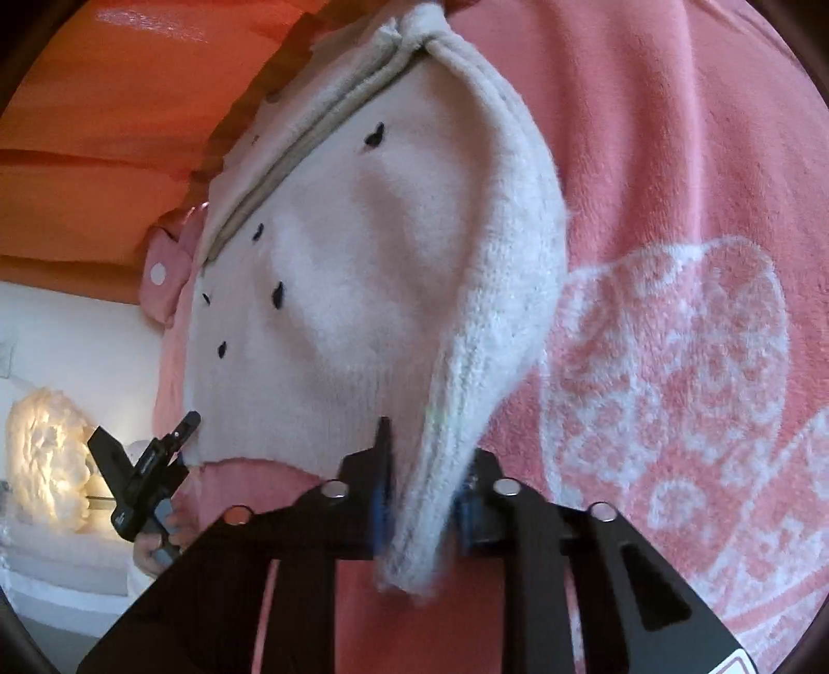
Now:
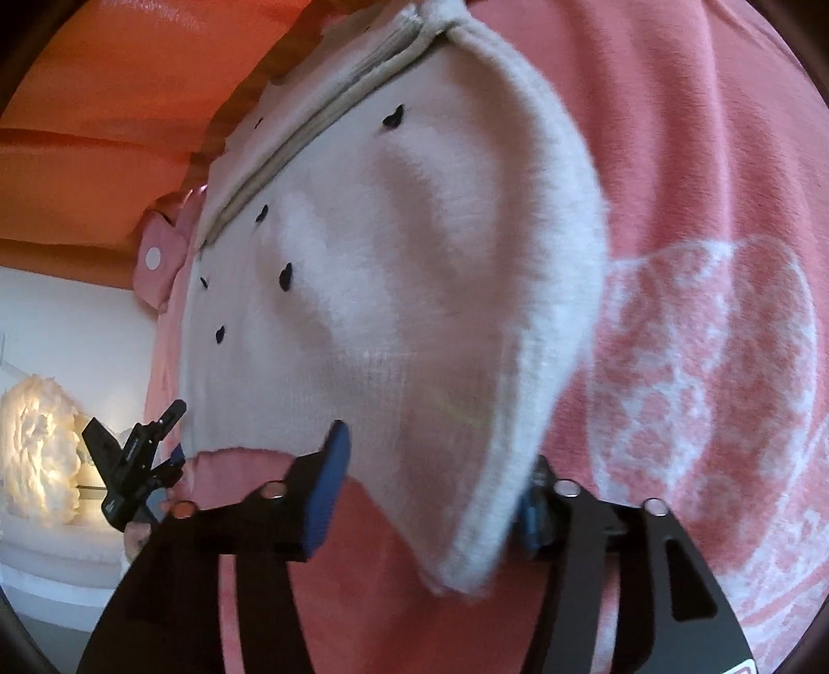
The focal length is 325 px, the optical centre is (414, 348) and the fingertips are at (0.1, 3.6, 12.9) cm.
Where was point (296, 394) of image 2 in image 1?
[289, 406]
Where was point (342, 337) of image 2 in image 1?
[326, 351]
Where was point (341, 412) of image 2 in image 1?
[328, 422]
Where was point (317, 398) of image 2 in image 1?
[307, 409]
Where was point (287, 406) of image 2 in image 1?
[282, 418]
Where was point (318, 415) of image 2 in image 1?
[309, 425]
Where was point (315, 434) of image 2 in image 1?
[308, 444]
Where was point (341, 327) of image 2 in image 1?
[325, 342]
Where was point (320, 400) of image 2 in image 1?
[310, 411]
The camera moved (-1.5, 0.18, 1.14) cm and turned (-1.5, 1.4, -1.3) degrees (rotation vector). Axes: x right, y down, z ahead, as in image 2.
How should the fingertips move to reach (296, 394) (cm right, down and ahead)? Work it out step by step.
In image 1: (289, 406)
Lens distortion: too large to triangulate
Depth by eye ≈ 18.4 cm
Right of the camera ≈ -7.0 cm
Down from the camera ≈ 2.7 cm
From the fingertips = (right, down, depth) - fingertips = (-7.0, 2.7, 18.4) - (0.1, 3.6, 12.9) = (-7.1, -0.9, 5.5) cm
If I closed now, would that point be between the fingertips? no
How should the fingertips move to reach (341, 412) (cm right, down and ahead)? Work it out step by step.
In image 1: (328, 422)
Lens distortion: small
Without the rotation = (328, 422) rotated by (1.5, -1.4, 1.3) degrees = (318, 412)
Parallax in x = 318 - 341 = -23 px
Pixels from centre = 318 - 414 = -96 px
Depth = (focal length · move right - pixels from centre · move ahead) / parallax = (325 · (-1.5) - (-96) · 1.14) / (-23) = (-487.5 - (-109.44)) / (-23) = -378.06 / (-23) = 16.4 cm
Right of the camera = (x - centre x) · depth / focal length = (341 - 414) · 16.4 / 325 = -3.7 cm
Down from the camera = (y - centre y) · depth / focal length = (412 - 348) · 16.4 / 325 = 3.2 cm
From the fingertips = (right, down, depth) - fingertips = (-3.7, 3.2, 16.4) - (0.1, 3.6, 12.9) = (-3.8, -0.4, 3.5) cm
If I closed now, would that point be between the fingertips? no
